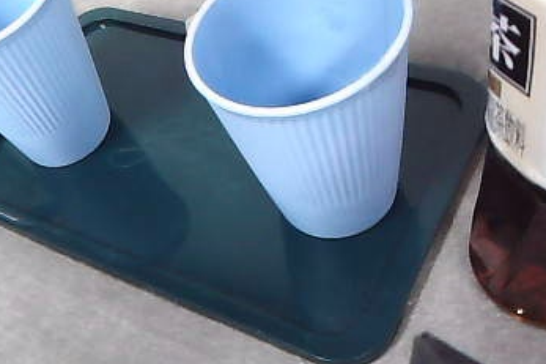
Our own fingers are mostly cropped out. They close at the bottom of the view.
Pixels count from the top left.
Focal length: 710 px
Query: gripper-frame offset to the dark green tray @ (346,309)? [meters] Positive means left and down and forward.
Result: [-0.076, 0.088, 0.163]
